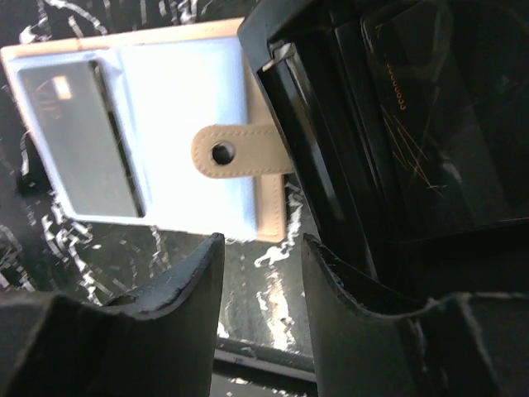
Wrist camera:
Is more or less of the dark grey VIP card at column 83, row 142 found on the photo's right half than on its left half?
less
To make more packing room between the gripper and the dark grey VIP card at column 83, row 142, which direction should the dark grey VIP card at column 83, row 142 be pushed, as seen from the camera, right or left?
left
